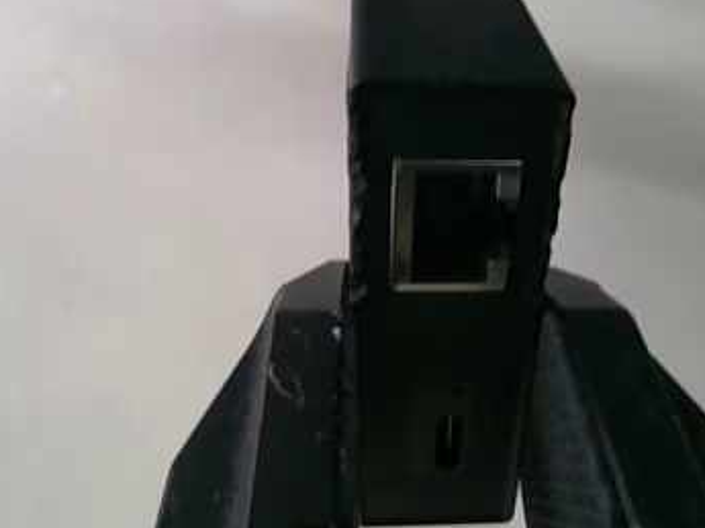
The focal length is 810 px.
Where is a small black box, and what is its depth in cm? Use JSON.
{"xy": [460, 95], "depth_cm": 7.6}
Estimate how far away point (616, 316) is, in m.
0.080
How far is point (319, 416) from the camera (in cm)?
6.7
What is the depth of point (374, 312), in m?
0.082
